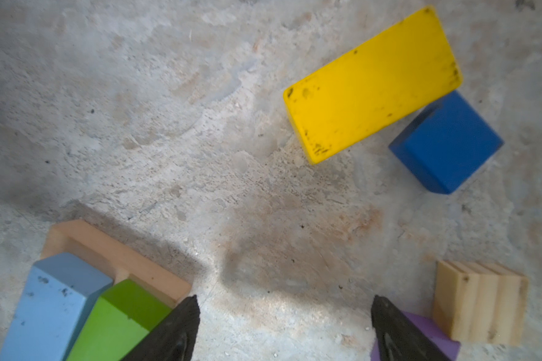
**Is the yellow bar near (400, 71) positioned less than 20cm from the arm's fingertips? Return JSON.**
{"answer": true}

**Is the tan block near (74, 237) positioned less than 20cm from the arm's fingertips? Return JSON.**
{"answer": true}

